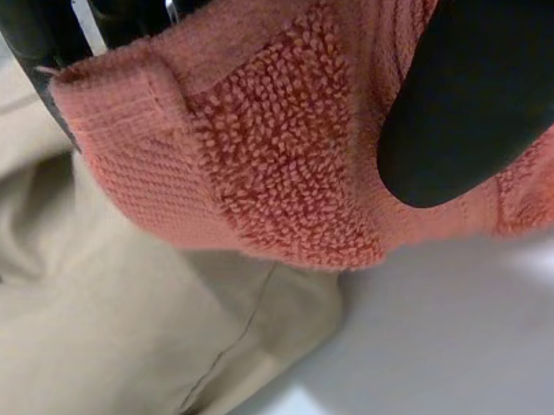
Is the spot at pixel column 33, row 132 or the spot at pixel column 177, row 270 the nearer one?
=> The spot at pixel column 177, row 270.
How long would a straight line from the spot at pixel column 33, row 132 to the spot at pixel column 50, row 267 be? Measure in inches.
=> Approx. 2.3 inches.
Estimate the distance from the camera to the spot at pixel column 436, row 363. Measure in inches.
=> Approx. 6.8 inches.
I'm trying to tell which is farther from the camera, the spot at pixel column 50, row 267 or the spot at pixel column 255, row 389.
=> The spot at pixel column 50, row 267.
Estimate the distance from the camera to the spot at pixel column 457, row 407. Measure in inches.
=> Approx. 6.4 inches.
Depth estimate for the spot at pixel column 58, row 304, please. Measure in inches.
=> Approx. 6.9 inches.
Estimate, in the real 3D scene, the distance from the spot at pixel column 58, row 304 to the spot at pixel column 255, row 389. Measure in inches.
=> Approx. 2.9 inches.
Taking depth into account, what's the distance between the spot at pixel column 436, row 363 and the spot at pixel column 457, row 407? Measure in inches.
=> Approx. 0.6 inches.
